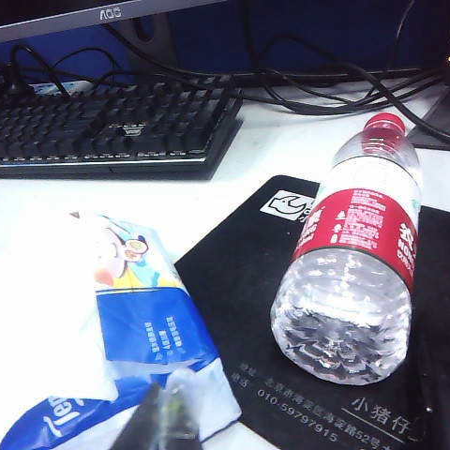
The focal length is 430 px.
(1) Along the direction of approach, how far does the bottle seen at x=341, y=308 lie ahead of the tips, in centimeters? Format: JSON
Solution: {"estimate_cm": 8}
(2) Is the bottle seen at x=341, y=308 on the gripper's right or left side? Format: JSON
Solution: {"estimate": "right"}
